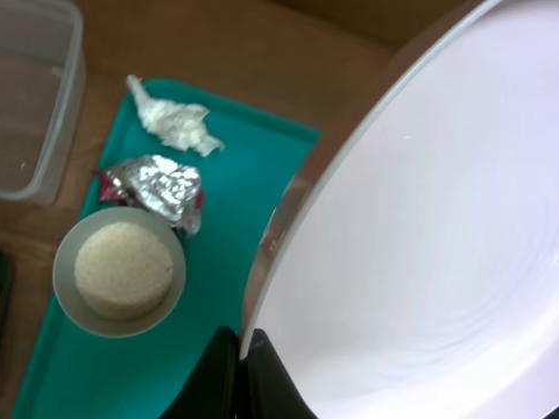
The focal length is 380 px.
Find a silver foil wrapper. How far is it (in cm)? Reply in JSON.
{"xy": [151, 184], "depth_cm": 38.6}
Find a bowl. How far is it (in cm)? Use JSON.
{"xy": [111, 327], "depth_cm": 36.0}
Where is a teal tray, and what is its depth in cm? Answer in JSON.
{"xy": [97, 377], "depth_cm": 37.4}
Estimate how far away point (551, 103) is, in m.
0.107
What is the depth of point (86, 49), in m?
0.434
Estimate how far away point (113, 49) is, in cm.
44.0
